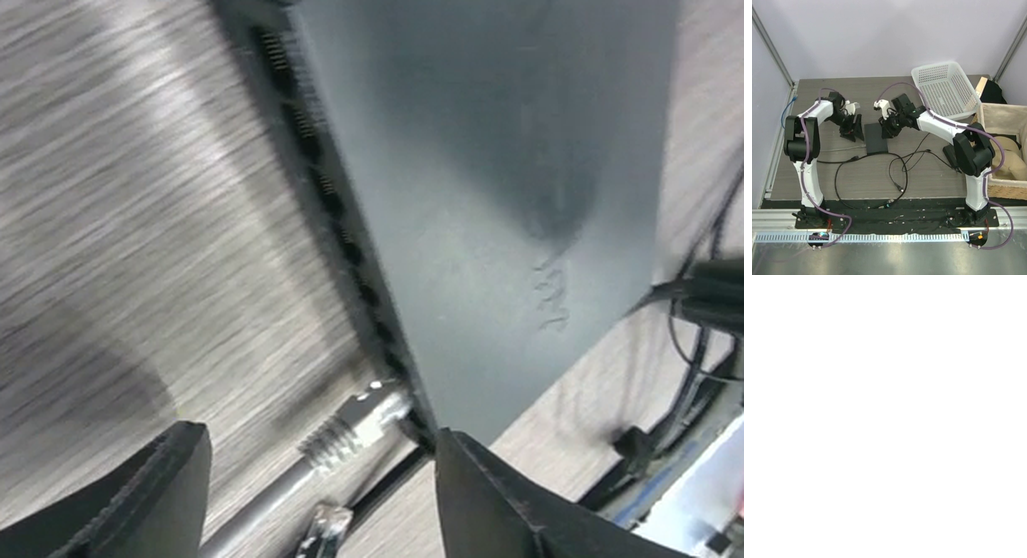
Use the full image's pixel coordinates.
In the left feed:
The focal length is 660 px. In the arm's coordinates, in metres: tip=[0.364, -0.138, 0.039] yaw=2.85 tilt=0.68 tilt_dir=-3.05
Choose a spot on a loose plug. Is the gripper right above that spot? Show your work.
Loose plug: at (320, 534)
Where the gripper would land: (255, 376)
Gap right in the image ≈ 0.017 m
Gap up in the image ≈ -0.073 m
Image right, in the arm's axes = (cos(yaw), sin(yaw)) = (cos(2.85), sin(2.85)) = (-0.958, 0.287)
Image up, in the arm's axes = (-sin(yaw), cos(yaw)) = (-0.287, -0.958)
Move = gap right × image right + gap up × image up = 0.017 × (-0.958, 0.287) + (-0.073) × (-0.287, -0.958) = (0.005, 0.075) m
Goal = tip + move = (0.364, -0.138) + (0.005, 0.075) = (0.369, -0.063) m
Distance to move = √(0.005² + 0.075²) = 0.075 m
Lined up (within 0.02 m)? 0.075 ≥ 0.02, so no
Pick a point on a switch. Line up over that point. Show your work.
Switch: at (501, 138)
Where the gripper would land: (255, 376)
Gap right in the image ≈ 0.048 m
Gap up in the image ≈ 0.058 m
Image right, in the arm's axes = (cos(yaw), sin(yaw)) = (cos(2.85), sin(2.85)) = (-0.958, 0.287)
Image up, in the arm's axes = (-sin(yaw), cos(yaw)) = (-0.287, -0.958)
Move = gap right × image right + gap up × image up = 0.048 × (-0.958, 0.287) + 0.058 × (-0.287, -0.958) = (-0.063, -0.042) m
Goal = tip + move = (0.364, -0.138) + (-0.063, -0.042) = (0.301, -0.180) m
Distance to move = √((-0.063)² + (-0.042)²) = 0.076 m
Lined up before the move (within 0.02 m)? 0.076 ≥ 0.02, so no
